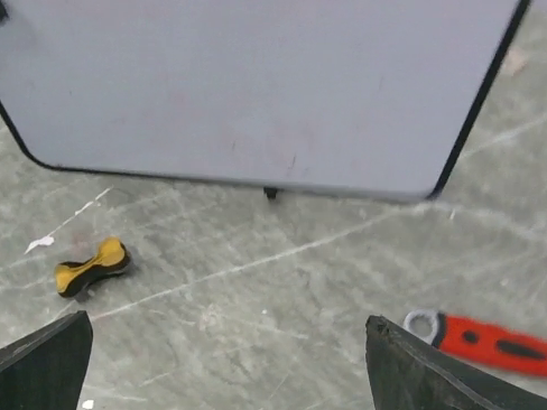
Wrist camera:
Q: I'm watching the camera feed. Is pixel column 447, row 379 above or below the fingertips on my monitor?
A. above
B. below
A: B
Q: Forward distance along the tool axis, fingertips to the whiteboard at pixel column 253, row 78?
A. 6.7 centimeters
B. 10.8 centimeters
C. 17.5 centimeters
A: C
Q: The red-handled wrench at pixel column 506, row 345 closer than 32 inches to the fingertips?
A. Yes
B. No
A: A
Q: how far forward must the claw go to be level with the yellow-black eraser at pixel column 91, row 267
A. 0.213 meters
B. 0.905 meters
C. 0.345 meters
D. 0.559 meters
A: A
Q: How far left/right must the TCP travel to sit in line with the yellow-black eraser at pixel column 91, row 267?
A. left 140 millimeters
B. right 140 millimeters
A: A
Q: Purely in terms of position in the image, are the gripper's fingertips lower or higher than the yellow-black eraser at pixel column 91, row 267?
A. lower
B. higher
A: A
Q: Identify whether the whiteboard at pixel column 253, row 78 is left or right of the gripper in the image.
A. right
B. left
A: A
